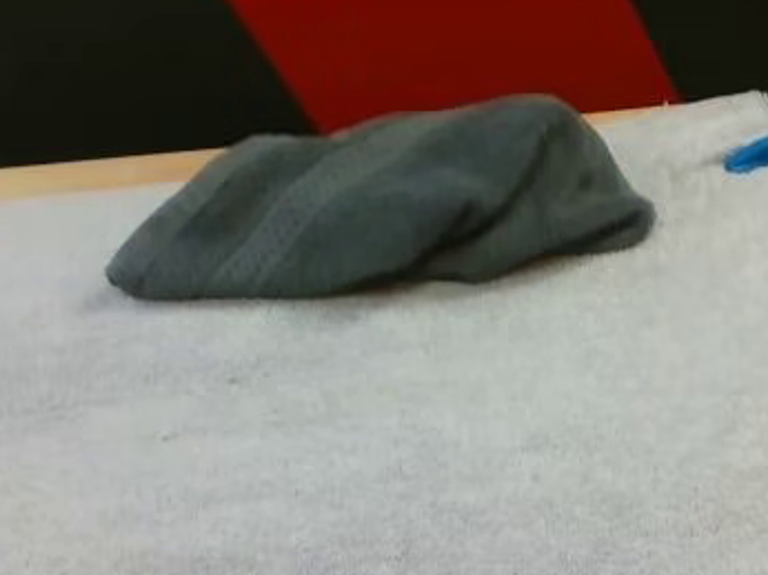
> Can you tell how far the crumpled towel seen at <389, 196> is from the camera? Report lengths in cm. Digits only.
67.5
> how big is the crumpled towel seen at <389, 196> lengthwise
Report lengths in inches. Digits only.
10.5
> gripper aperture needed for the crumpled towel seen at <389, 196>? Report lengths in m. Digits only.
0.087
